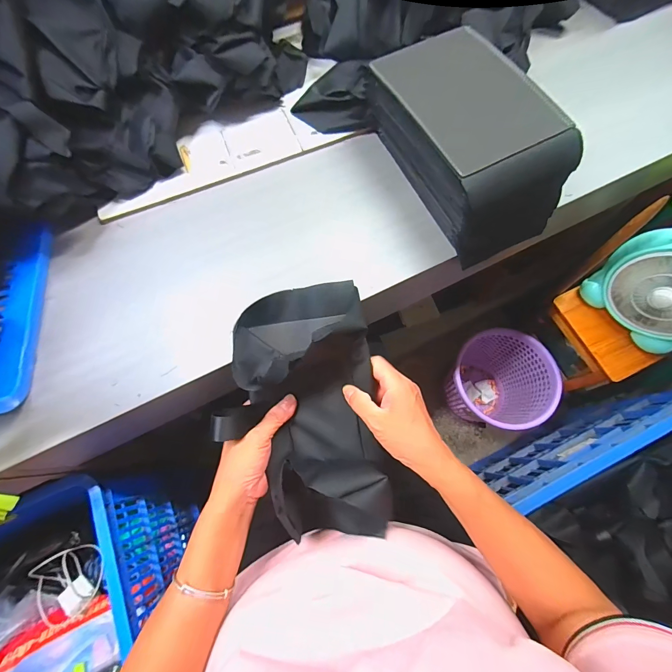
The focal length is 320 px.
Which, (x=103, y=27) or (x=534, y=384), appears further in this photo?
(x=534, y=384)

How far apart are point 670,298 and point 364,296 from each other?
0.616m

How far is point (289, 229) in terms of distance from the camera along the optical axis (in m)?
0.490

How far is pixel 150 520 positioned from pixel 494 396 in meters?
1.008

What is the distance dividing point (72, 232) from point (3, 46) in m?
0.218

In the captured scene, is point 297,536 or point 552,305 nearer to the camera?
point 297,536

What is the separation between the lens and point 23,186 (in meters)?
0.411

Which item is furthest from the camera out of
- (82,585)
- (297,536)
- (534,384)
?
(534,384)

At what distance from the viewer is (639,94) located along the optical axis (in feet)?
1.858

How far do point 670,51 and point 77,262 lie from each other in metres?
1.082

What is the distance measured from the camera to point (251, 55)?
48.0cm

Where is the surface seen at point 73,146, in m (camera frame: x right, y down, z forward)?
(-0.377, -0.271, 0.459)

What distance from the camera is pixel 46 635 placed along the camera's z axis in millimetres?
580

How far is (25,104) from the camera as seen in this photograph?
0.398m

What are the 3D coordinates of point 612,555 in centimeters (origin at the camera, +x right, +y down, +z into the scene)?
(52.9, 41.9, 61.2)

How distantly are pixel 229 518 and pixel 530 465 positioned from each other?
0.751 m

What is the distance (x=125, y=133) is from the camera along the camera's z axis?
0.476 metres

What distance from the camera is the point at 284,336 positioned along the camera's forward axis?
374 mm

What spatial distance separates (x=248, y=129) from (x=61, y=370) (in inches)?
18.41

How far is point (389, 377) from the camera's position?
1.118ft

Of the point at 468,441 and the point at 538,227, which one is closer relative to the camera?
the point at 538,227

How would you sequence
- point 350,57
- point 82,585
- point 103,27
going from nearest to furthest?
point 103,27 → point 350,57 → point 82,585

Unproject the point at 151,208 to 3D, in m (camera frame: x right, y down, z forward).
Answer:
(-0.289, -0.200, 0.502)
